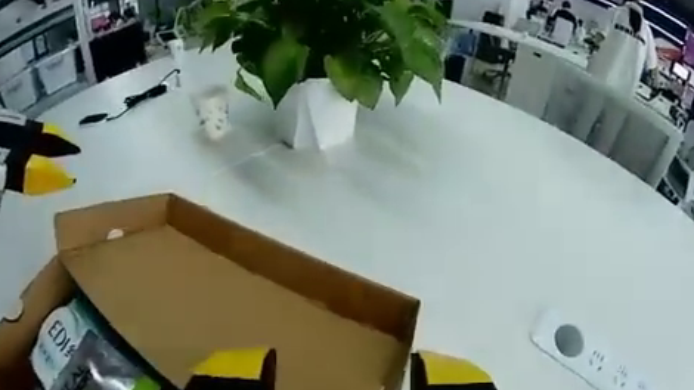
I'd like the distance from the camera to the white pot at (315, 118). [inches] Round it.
18 inches.
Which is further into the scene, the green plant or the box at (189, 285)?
The green plant.
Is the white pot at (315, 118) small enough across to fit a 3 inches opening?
Nope.
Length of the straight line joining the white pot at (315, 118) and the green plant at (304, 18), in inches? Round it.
6 inches.
